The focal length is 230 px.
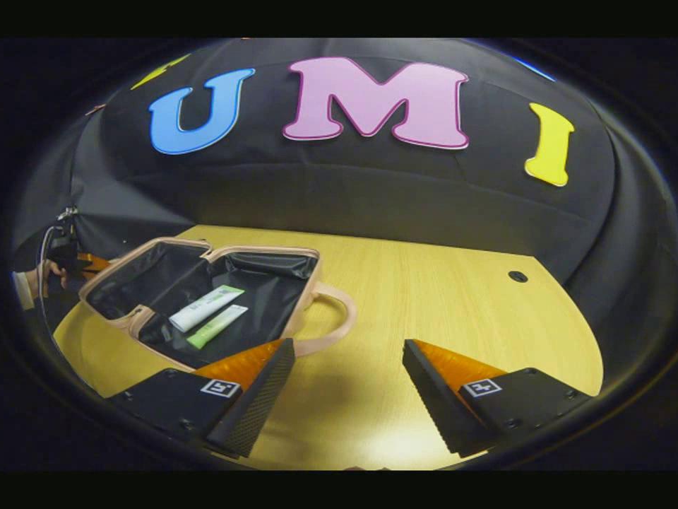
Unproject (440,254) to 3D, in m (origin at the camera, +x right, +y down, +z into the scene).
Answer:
(0.248, 0.000, 0.515)

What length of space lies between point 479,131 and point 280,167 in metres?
0.43

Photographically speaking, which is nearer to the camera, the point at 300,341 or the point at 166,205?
the point at 300,341

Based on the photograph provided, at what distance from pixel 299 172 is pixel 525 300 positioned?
1.951 ft

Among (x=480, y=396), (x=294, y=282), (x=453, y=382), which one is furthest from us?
(x=294, y=282)

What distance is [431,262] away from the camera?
48.4cm

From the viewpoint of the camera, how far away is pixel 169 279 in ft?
0.97

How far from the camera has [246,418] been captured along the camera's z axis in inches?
2.45

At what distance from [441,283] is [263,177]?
466mm

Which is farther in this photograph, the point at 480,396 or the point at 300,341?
the point at 300,341

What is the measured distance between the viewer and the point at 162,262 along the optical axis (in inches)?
13.30

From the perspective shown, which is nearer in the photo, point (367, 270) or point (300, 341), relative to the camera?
point (300, 341)

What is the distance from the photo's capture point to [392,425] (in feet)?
0.60

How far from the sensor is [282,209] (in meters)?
0.53

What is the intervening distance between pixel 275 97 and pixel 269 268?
0.39 m

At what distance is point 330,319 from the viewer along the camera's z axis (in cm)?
33.4

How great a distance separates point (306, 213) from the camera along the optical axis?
0.54 metres

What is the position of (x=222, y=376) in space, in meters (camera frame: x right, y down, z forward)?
(-0.061, 0.071, 0.089)

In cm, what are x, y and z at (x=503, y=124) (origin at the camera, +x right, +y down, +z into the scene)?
(34.8, -32.0, 30.4)

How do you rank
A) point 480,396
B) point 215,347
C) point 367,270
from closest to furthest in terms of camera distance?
point 480,396, point 215,347, point 367,270

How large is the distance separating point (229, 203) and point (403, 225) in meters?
0.45

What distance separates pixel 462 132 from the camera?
339 mm

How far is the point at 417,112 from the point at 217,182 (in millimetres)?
486
